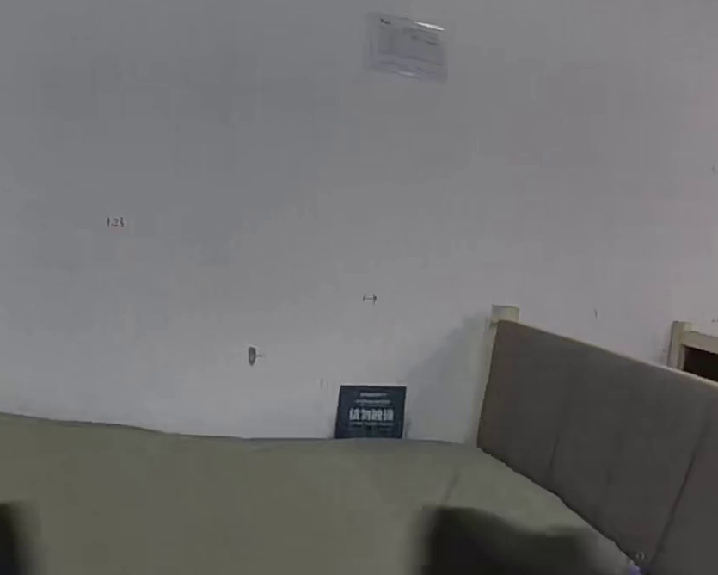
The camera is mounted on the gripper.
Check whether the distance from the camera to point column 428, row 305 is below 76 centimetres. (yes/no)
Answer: No.
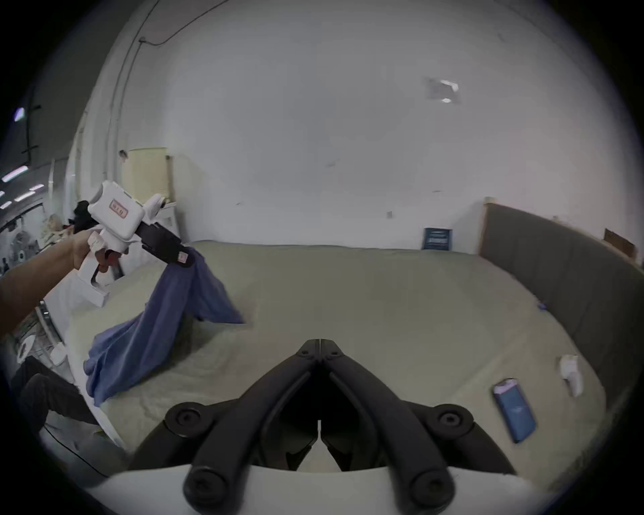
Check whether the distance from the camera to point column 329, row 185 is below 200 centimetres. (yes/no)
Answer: Yes.
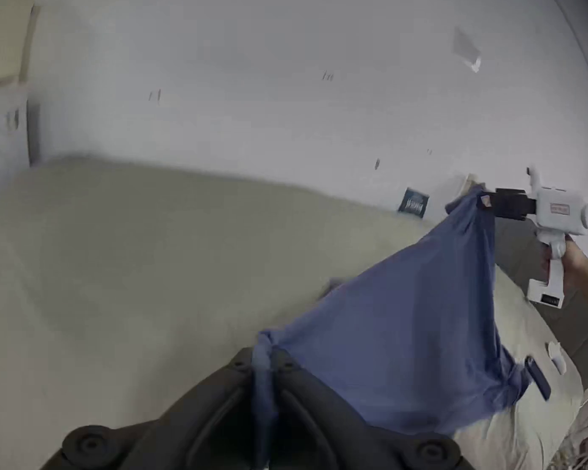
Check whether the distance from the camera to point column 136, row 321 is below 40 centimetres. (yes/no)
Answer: Yes.
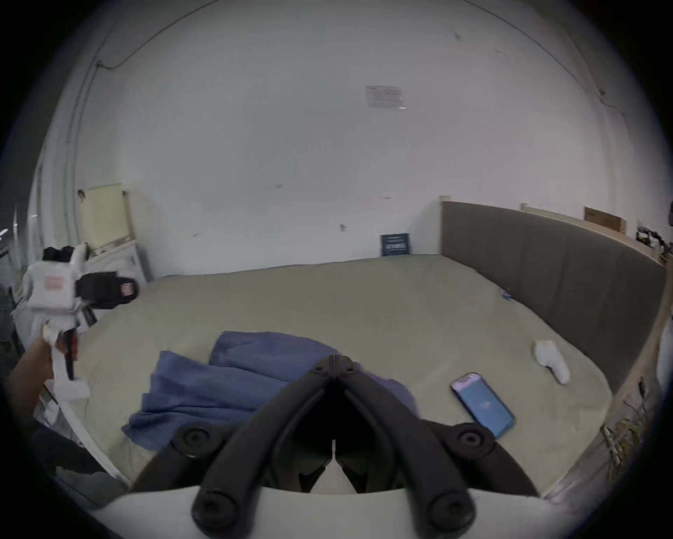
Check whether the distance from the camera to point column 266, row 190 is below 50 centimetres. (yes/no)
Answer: No.
